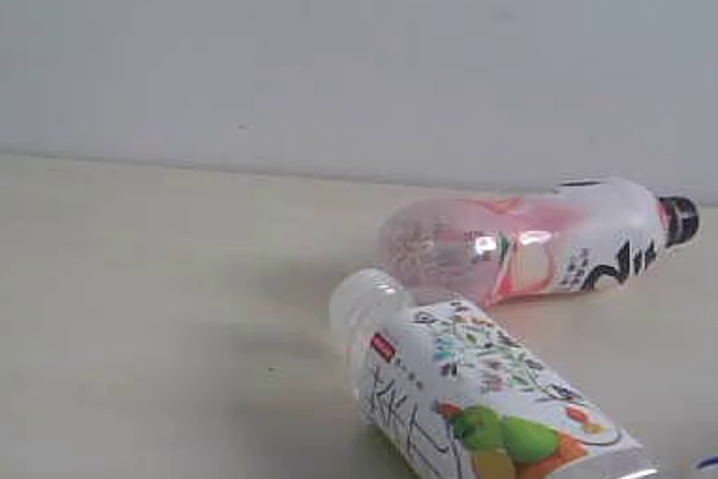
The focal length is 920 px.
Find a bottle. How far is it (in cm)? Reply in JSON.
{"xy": [540, 478], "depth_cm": 33.0}
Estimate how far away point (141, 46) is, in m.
0.643
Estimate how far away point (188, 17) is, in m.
0.633
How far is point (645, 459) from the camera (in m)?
0.341
